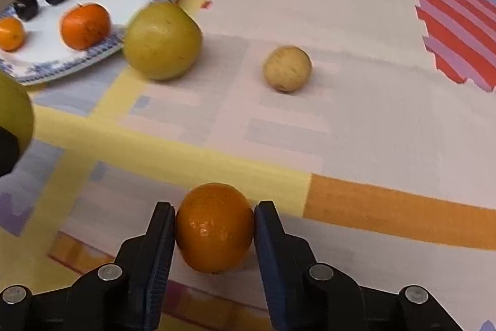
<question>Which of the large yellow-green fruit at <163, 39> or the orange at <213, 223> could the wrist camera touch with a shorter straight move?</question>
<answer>The orange</answer>
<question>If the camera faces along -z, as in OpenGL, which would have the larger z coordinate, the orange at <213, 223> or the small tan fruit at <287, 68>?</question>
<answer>The orange</answer>
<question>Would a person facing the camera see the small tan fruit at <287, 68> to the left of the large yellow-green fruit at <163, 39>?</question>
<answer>Yes</answer>
